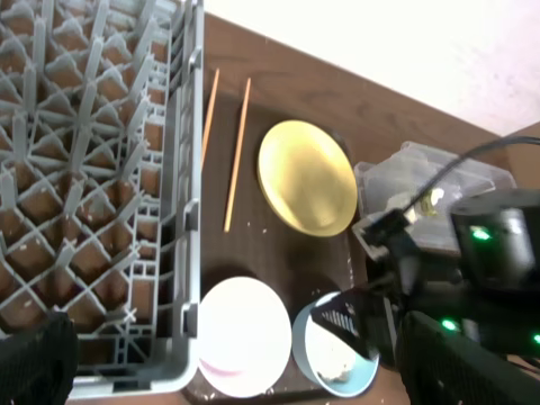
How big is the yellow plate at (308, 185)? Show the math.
Actual size ≈ 18.4 cm
Edges: (279, 123), (334, 234)
Apparent size = √((334 − 279)² + (234 − 123)²) = 124 px
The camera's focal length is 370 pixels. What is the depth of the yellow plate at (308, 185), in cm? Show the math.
Depth = focal length × actual size / apparent size = 370 × 18.4 / 124 = 54.9 cm
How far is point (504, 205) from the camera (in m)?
0.248
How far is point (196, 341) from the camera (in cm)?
31.0
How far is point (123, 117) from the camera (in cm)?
44.1
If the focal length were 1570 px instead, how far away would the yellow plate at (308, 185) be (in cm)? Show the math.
Depth = focal length × actual size / apparent size = 1570 × 18.4 / 124 = 233.0 cm
